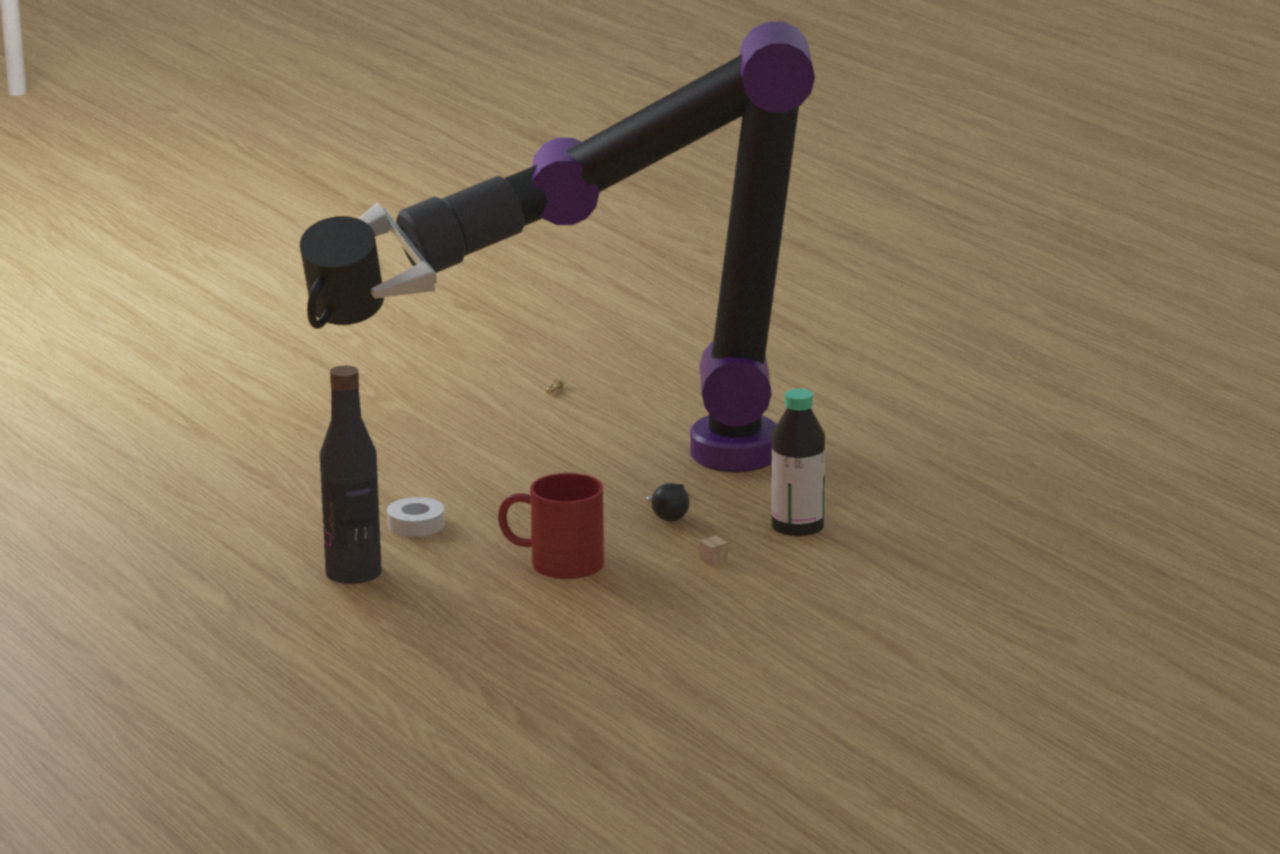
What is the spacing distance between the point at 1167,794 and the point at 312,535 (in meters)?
1.03

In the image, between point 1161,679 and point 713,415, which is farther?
point 713,415

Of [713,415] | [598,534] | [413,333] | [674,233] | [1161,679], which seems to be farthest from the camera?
[674,233]

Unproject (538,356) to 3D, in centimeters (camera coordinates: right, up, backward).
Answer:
(-12.5, 8.7, -408.3)

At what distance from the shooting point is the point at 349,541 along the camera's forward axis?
3.47 meters

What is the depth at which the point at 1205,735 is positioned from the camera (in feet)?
10.39

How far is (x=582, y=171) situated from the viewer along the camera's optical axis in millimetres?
3733

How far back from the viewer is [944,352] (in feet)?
13.39

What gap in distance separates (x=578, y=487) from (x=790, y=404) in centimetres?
24.4

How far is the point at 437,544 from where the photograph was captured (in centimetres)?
358.1

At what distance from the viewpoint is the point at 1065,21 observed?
5.42 meters

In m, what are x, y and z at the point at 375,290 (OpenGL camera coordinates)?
(-0.293, 0.151, -3.664)

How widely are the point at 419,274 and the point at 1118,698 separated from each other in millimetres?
939

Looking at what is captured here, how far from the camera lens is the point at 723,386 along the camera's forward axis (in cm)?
371.6

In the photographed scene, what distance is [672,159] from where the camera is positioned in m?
4.78

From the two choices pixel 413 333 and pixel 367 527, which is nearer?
pixel 367 527

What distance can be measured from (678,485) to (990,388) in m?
0.53

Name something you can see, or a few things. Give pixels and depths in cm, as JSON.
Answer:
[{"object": "ball", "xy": [670, 502], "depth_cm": 360.4}, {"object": "bottle", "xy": [798, 468], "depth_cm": 356.0}]
